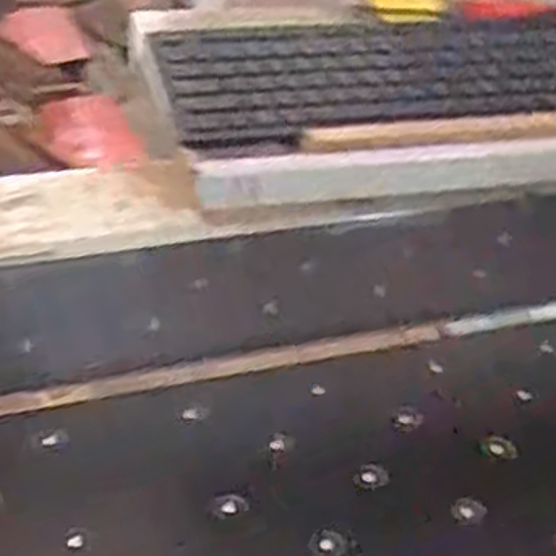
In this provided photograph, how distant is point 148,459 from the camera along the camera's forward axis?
28.21 inches

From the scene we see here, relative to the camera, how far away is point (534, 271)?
1.016m

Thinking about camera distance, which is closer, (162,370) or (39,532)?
(39,532)

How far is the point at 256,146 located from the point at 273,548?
25.9 cm

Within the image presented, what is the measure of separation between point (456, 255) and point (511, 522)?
36.2cm

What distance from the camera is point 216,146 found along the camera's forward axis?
0.684 meters

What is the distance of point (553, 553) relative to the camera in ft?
2.163

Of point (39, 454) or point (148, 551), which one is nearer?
point (148, 551)

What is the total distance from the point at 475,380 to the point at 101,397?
0.288 m

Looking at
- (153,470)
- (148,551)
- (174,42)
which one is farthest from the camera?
(174,42)

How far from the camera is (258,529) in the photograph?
0.671 metres

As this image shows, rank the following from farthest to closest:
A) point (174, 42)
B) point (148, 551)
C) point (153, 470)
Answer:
point (174, 42) → point (153, 470) → point (148, 551)

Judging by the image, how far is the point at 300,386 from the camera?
0.800 meters

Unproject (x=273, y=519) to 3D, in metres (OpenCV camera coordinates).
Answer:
(-0.003, 0.157, 0.675)

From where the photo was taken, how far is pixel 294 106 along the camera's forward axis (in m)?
0.728

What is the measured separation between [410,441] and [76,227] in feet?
0.922

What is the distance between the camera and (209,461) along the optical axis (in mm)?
712

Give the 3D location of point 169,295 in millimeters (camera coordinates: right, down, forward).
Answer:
(-95, 16, 926)

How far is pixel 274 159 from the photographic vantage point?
690 millimetres

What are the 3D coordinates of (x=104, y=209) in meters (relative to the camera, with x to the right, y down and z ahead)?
(-0.125, -0.049, 0.766)

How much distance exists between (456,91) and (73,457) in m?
0.369

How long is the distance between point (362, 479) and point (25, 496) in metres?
0.223
